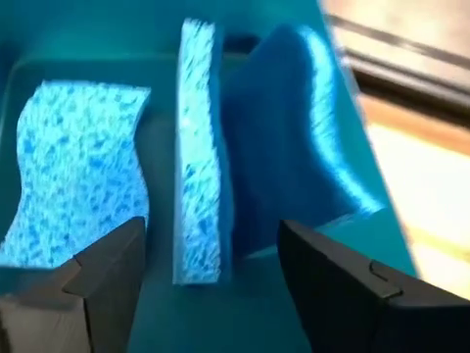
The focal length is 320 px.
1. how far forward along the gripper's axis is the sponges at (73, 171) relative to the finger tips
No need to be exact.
2in.
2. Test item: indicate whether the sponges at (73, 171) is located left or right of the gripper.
Left.
